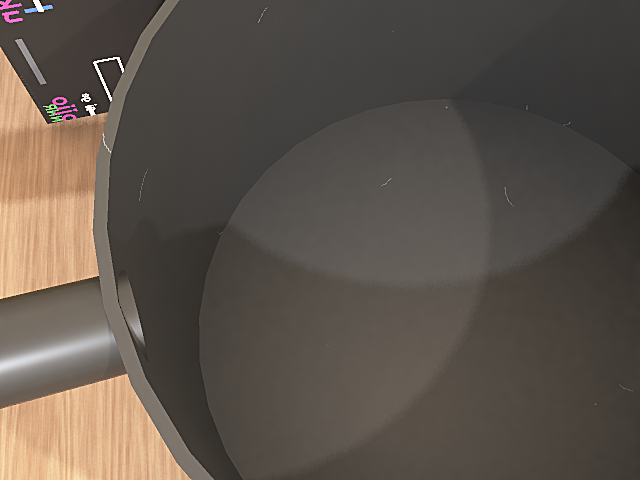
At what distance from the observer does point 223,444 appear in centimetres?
24.6

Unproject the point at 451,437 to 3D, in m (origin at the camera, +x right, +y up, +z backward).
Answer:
(0.044, -0.066, -0.247)

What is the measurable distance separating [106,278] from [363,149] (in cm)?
16.0

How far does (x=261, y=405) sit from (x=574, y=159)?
154 mm

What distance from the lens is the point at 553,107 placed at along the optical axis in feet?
0.95

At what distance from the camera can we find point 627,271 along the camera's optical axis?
271 mm

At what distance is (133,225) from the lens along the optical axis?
0.587ft

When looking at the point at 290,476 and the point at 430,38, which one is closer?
the point at 290,476

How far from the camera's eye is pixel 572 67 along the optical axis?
26.9 cm

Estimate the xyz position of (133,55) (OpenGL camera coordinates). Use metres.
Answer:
(-0.044, 0.043, -0.174)

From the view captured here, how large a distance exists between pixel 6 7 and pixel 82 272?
0.314 feet

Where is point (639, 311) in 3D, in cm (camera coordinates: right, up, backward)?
(11.5, -2.6, -26.5)

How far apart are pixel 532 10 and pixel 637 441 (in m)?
0.15

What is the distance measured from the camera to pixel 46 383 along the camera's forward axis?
147 millimetres

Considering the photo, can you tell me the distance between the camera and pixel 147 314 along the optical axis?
179 millimetres

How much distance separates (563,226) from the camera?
278mm

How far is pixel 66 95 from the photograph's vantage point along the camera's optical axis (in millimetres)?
288

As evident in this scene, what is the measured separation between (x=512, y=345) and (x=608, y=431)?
0.04m

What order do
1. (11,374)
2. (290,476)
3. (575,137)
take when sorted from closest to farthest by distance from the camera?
(11,374)
(290,476)
(575,137)

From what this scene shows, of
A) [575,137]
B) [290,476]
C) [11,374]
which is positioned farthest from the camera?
[575,137]

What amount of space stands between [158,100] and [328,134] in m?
0.12

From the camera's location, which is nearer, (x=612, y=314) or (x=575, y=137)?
(x=612, y=314)
